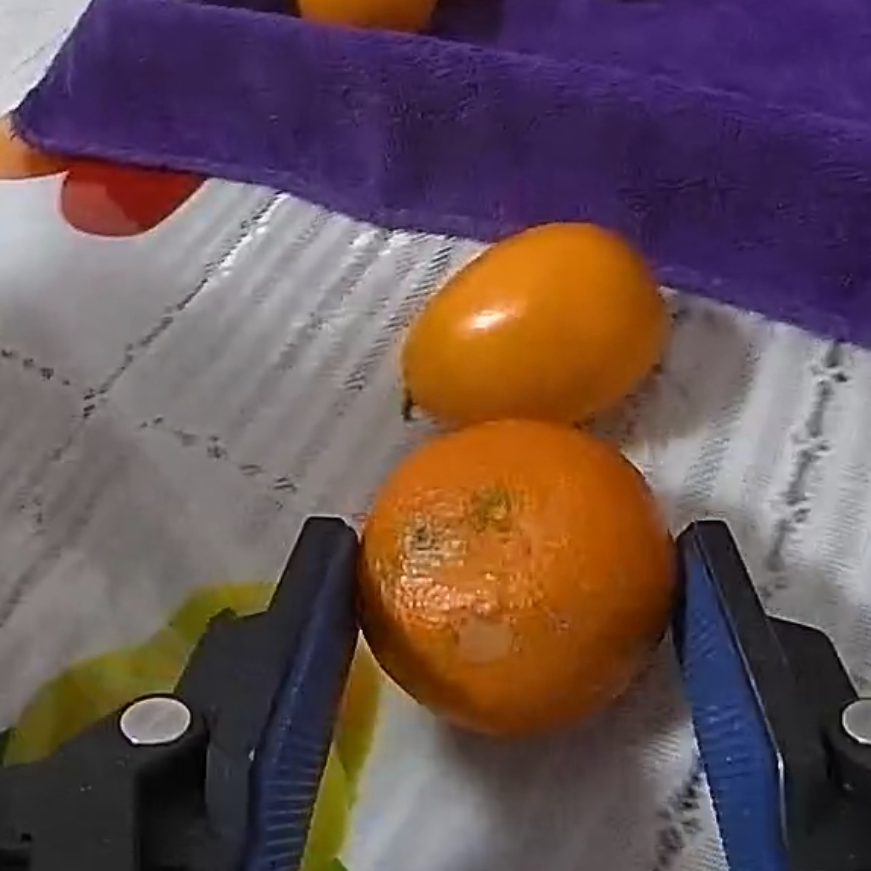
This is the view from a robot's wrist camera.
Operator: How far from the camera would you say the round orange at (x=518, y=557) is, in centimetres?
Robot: 10.3 cm
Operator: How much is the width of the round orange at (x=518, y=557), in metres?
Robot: 0.038 m
